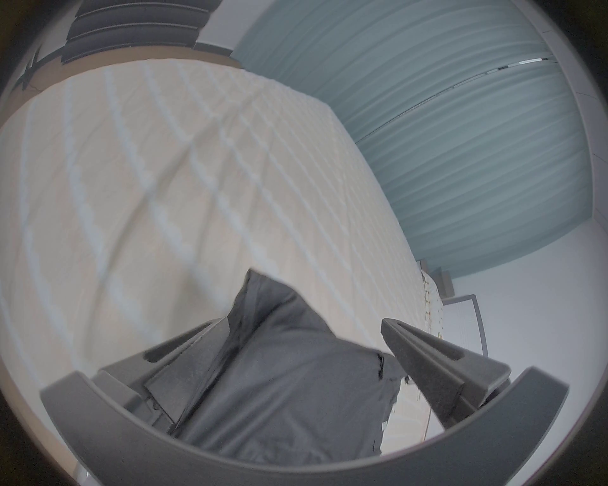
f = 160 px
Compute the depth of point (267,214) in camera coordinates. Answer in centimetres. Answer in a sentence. Looking through the camera, point (267,214) is about 23.8 centimetres away.
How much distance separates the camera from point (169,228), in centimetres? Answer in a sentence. The depth of point (169,228) is 13.7 centimetres.
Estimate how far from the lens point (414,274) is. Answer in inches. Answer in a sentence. In this image, the depth of point (414,274) is roughly 37.4 inches.
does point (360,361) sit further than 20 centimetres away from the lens yes
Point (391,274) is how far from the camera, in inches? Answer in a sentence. Point (391,274) sits 22.7 inches from the camera.
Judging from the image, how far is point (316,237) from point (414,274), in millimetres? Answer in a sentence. The straight-line distance between point (316,237) and point (414,274) is 989 millimetres.
